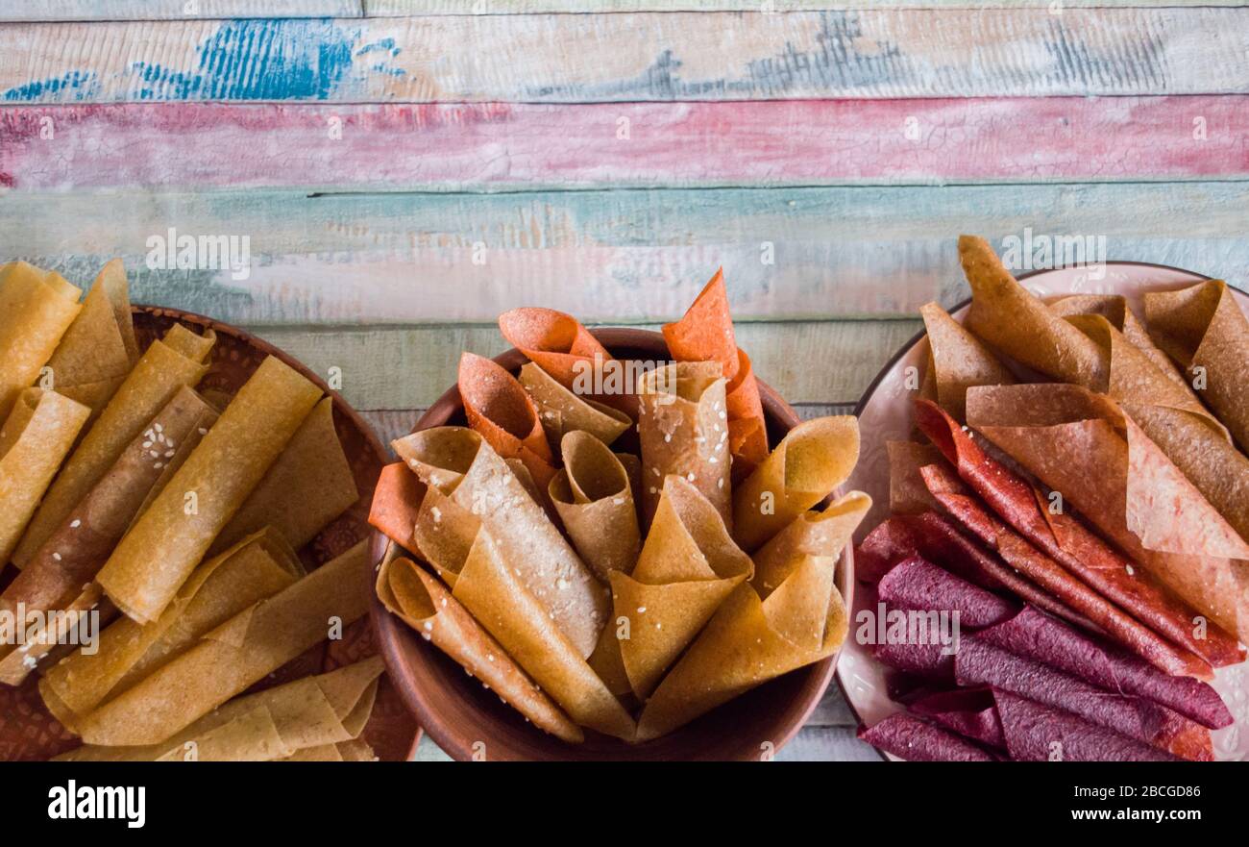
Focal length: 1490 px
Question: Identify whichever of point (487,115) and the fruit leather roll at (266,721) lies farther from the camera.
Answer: point (487,115)

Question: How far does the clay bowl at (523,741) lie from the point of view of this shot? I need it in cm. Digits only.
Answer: 51.0

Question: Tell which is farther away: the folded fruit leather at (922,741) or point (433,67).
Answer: point (433,67)

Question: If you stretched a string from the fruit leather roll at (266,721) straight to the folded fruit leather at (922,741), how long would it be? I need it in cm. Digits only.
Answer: 24.3

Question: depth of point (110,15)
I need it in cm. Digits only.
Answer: 65.9

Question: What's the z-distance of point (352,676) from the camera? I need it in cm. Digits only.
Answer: 55.1

